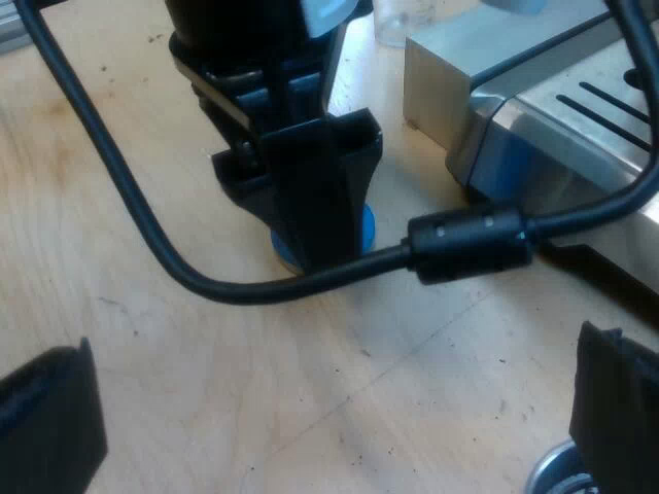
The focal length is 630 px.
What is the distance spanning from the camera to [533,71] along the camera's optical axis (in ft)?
1.00

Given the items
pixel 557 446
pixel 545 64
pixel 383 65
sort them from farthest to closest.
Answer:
pixel 383 65 → pixel 545 64 → pixel 557 446

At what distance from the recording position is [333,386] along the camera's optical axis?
25.8 centimetres

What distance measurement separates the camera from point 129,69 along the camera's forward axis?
43.1cm

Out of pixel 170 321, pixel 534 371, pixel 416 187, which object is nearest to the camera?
pixel 534 371

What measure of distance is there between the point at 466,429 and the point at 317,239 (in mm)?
93

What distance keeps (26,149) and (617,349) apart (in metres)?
0.37

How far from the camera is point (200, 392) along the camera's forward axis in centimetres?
26.0

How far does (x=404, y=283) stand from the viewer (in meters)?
0.29

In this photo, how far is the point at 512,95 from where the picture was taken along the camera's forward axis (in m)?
0.29

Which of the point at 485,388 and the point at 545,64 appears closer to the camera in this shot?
the point at 485,388

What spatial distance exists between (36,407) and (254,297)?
0.07m

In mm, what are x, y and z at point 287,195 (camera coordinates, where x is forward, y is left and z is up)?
(208, 17, 21)

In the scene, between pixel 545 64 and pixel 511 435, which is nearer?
pixel 511 435

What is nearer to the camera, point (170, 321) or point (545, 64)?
point (170, 321)

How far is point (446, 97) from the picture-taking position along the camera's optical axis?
0.33m

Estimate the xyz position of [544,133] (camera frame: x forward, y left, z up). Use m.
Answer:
(0.270, -0.088, 0.053)

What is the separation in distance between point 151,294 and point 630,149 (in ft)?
0.72

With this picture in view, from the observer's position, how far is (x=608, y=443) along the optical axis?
0.320 ft

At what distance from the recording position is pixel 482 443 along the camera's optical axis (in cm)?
23.7

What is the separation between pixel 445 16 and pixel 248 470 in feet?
1.13

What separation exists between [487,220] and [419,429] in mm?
128

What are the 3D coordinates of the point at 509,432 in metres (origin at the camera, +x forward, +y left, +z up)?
(0.240, -0.065, -0.066)
